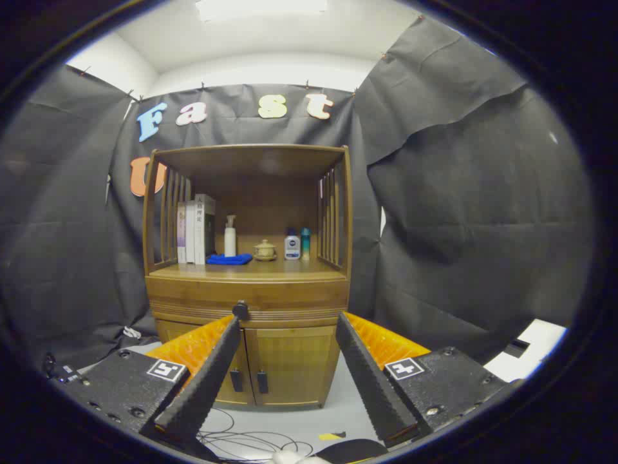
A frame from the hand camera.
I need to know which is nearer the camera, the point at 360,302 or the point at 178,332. Should be the point at 178,332.
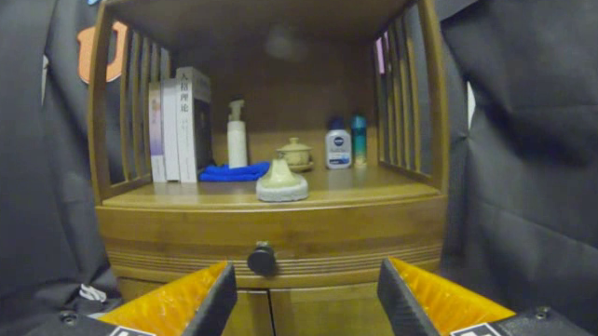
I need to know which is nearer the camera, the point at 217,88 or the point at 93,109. Should be the point at 93,109.
